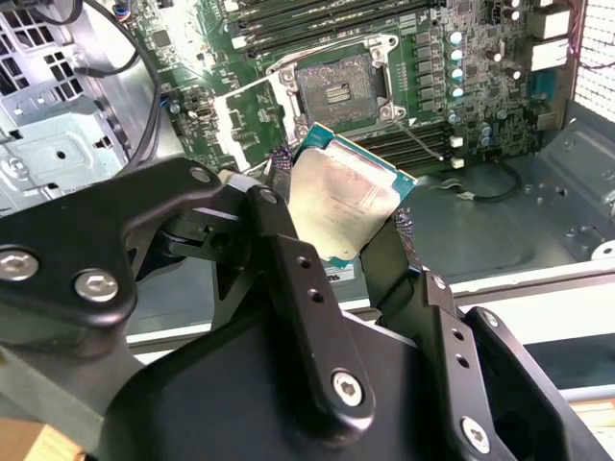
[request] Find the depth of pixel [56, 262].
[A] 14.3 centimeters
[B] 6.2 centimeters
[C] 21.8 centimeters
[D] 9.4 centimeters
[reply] B
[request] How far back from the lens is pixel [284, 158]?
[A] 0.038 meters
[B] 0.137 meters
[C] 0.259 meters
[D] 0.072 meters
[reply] B
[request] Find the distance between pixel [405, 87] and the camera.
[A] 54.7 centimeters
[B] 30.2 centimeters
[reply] B
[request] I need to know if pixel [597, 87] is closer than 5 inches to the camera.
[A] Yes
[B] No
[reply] B
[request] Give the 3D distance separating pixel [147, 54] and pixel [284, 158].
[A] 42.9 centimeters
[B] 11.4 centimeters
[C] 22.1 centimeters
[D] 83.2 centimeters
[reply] C
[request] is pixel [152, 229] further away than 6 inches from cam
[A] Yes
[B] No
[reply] B
